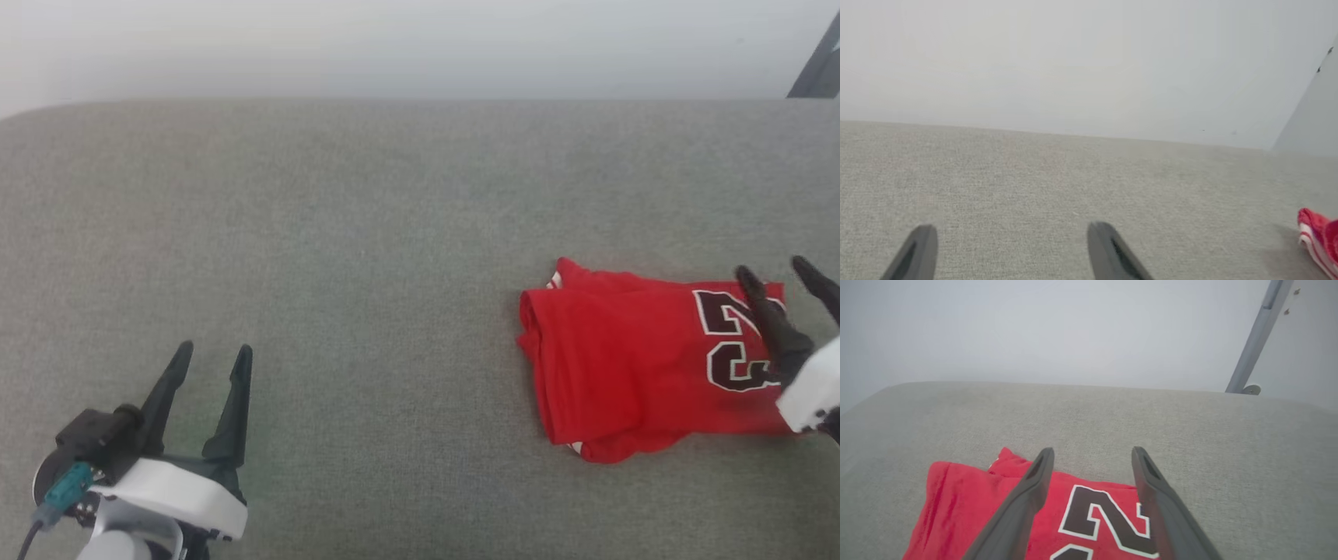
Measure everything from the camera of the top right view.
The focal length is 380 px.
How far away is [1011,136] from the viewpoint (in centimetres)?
40.0

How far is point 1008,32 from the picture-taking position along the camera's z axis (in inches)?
21.95

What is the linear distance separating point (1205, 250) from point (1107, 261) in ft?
0.77

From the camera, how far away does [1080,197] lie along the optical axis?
32.1 centimetres

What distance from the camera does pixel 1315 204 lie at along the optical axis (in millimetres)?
420

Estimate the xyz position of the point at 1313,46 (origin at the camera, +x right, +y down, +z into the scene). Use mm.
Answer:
(395, -164, 770)

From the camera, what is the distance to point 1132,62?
653 mm

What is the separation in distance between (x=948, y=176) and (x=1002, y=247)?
97 mm

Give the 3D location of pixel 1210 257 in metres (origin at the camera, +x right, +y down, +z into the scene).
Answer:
(0.088, 0.088, 0.294)

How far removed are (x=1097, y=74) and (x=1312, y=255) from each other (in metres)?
0.41

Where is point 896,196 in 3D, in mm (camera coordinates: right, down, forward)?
(-147, 43, 269)

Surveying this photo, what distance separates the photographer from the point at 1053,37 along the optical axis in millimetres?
585

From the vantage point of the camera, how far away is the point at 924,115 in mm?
564

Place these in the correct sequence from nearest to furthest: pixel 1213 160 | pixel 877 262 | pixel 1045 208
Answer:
pixel 877 262, pixel 1045 208, pixel 1213 160

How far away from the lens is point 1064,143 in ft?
1.35

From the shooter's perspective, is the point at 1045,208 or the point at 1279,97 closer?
the point at 1045,208

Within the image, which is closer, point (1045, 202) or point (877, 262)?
point (877, 262)

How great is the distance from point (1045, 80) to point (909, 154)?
32.0cm

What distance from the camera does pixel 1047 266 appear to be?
0.794 feet

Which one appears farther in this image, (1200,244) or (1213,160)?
(1213,160)

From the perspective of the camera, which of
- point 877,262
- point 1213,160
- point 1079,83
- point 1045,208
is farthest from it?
point 1079,83

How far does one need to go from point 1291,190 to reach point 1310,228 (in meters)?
0.12
